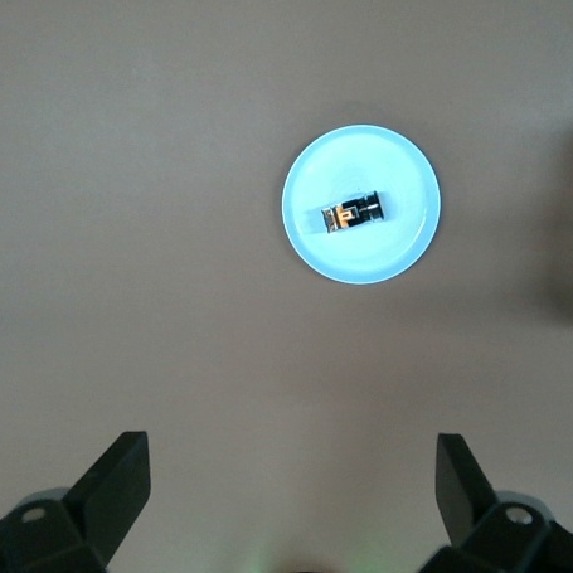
Q1. How far should the fingers shift up or down, in the wrist frame, to be in line with the switch in inches?
A1. up: 3.8 inches

Q2. Compared with the jaws, is the switch on the left or the right?
A2. right

Q3. From the tips of the fingers, how far forward along the approach axis is the switch in inches?
A3. about 15.8 inches

